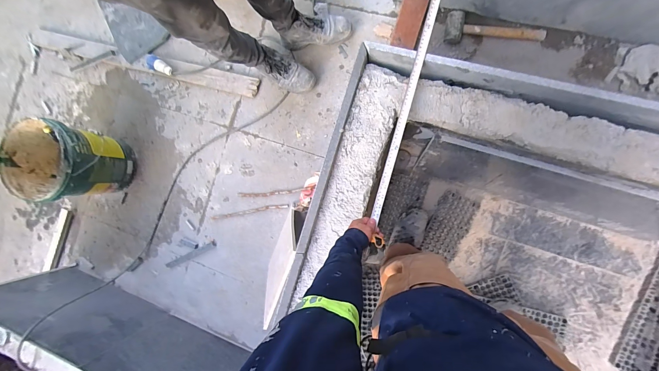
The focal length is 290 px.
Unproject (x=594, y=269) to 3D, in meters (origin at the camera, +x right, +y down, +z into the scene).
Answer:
(1.011, 0.322, 1.092)

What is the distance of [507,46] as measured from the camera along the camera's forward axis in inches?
39.68

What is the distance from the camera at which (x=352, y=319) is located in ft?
1.166

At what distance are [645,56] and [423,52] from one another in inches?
32.12

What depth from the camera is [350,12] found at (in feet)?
3.646

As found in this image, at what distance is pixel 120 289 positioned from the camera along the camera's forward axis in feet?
3.936

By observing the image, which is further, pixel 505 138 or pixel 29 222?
pixel 29 222

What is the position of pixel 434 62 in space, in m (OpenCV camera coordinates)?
(0.255, -0.298, 0.698)

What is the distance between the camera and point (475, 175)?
1.024m

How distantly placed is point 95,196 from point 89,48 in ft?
2.081

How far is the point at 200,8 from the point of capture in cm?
64.6

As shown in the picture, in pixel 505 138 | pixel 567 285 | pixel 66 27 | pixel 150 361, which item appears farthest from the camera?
pixel 66 27

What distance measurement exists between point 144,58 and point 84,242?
842 mm

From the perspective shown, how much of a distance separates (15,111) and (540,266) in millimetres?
2278

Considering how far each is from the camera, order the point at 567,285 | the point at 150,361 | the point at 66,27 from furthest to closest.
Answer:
the point at 66,27 → the point at 567,285 → the point at 150,361

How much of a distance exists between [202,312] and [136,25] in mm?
1234

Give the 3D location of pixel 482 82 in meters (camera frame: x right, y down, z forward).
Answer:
(0.381, -0.257, 0.714)

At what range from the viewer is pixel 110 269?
1.277 meters

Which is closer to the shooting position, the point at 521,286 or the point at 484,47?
the point at 484,47

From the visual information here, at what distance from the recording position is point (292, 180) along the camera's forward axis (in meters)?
1.143

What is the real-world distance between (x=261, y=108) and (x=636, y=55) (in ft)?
4.243

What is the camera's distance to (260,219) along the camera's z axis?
3.835ft

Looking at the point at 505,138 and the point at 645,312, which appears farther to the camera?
the point at 645,312
